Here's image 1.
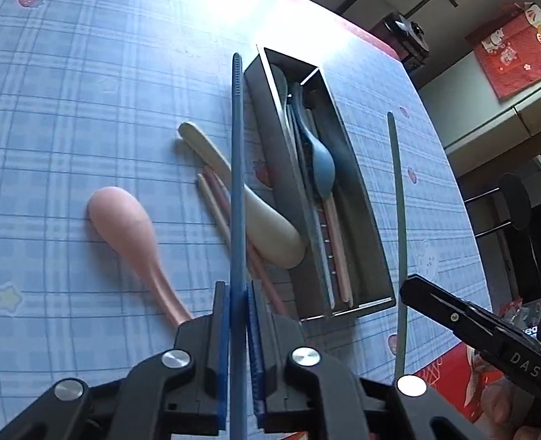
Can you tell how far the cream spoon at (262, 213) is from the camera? 10 in
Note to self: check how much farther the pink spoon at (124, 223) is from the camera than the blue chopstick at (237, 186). 3 in
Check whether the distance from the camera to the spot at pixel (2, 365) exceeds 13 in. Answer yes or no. No
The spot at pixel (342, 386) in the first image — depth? 3 in
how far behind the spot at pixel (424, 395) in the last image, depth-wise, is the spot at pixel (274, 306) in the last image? 8 in
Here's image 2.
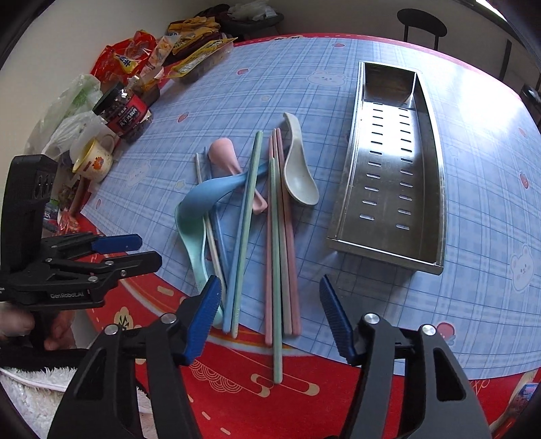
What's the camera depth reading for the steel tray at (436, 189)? 5 in
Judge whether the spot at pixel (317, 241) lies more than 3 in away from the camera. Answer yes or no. Yes
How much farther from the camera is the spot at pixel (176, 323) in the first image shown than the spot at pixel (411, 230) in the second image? 2 in
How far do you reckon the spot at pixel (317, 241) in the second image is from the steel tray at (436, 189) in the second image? 5 in
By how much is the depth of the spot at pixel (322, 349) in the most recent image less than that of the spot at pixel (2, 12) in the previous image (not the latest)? 2 in
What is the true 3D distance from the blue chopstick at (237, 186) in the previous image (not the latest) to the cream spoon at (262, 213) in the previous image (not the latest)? 5 in
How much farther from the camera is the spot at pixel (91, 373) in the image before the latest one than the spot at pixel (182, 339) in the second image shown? 4 in
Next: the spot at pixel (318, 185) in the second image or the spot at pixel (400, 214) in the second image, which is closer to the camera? The spot at pixel (400, 214) in the second image
